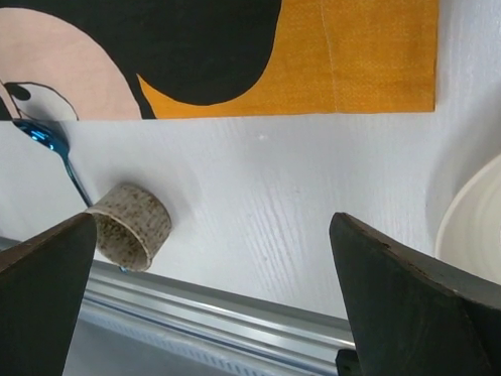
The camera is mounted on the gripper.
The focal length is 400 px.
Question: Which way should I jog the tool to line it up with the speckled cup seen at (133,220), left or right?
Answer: left

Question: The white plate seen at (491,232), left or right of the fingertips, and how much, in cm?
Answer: right by 14.6

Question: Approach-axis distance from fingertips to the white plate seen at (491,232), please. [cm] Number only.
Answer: 2.5

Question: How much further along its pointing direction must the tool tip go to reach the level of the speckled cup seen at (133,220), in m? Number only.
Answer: 0.087

